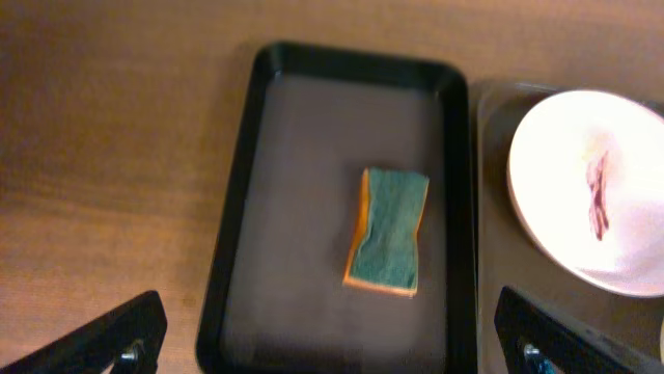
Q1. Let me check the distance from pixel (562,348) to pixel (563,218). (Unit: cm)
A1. 28.0 cm.

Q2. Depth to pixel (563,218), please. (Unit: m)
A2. 0.300 m.

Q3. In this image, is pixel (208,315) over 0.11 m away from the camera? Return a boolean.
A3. True

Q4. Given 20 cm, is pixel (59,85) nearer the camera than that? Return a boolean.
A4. False

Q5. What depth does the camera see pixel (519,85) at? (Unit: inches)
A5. 13.4 in.

